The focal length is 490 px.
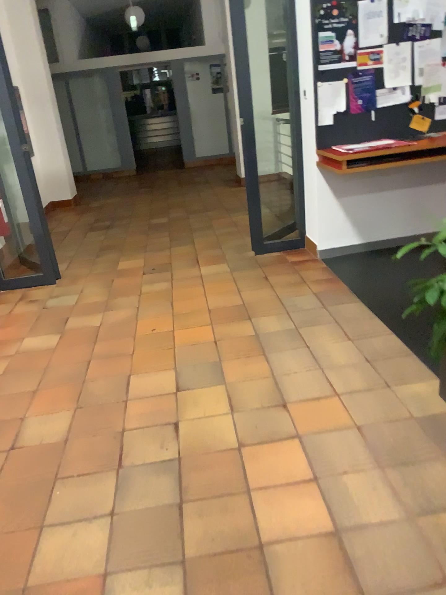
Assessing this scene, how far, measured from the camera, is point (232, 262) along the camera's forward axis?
4301 millimetres

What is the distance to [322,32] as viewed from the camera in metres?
3.52

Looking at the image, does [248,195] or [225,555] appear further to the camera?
[248,195]

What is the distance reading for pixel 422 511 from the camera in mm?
1648

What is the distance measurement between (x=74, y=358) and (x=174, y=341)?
0.60m

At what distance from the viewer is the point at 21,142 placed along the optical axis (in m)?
4.02

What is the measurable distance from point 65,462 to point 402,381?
1576 millimetres

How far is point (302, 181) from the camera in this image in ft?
13.9

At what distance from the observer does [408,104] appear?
371cm

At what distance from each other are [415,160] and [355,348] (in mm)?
1700

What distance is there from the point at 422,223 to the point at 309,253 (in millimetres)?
968

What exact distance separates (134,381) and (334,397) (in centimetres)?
104

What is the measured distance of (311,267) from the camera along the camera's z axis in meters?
3.98

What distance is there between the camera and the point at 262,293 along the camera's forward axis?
360cm

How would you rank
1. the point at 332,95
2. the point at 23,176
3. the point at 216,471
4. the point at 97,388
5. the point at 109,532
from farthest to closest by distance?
the point at 23,176 → the point at 332,95 → the point at 97,388 → the point at 216,471 → the point at 109,532

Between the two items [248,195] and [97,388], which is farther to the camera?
[248,195]

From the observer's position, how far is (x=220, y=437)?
2123 mm

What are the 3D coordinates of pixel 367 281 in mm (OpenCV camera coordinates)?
(1052, -71, 3568)

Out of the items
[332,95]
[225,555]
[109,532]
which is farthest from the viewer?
[332,95]

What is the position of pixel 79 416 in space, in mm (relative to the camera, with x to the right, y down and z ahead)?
(-690, 603, 2375)

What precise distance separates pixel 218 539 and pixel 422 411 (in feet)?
3.47

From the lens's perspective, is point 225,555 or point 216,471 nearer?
point 225,555

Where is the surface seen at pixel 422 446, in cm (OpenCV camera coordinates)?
(79, 61, 194)
